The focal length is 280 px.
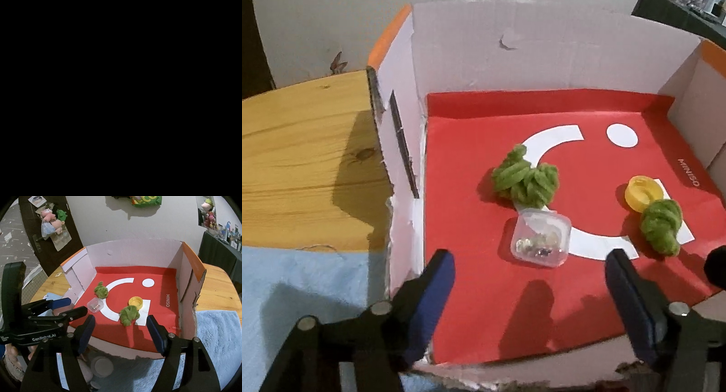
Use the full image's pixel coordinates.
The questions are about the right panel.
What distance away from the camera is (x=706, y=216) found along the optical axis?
0.579 feet

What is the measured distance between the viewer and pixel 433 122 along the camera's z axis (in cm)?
24.1

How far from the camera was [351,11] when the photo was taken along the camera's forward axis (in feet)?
2.98

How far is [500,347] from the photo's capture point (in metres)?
0.13

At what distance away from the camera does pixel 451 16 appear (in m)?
0.18

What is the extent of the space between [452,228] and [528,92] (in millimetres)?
137

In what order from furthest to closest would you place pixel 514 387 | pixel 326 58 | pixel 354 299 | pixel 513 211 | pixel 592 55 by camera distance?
pixel 326 58
pixel 592 55
pixel 513 211
pixel 354 299
pixel 514 387

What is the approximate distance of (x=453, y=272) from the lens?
117 mm

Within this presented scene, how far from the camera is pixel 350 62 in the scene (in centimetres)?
110.4

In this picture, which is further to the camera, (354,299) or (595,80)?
(595,80)

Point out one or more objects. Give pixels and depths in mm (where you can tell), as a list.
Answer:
- open cardboard box (552, 49): 205 mm
- clear plastic container (541, 244)
- wooden table (279, 162)
- yellow cap (641, 192): 186 mm

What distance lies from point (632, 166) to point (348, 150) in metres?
0.26

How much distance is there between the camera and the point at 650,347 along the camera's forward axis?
0.187ft

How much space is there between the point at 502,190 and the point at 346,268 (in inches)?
4.66

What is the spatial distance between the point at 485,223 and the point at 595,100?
0.17 metres

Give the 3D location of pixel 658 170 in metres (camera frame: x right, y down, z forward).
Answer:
(0.153, -0.022, 0.211)

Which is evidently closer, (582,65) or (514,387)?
(514,387)

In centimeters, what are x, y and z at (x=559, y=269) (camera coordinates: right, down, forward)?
(4.5, 4.5, 16.2)
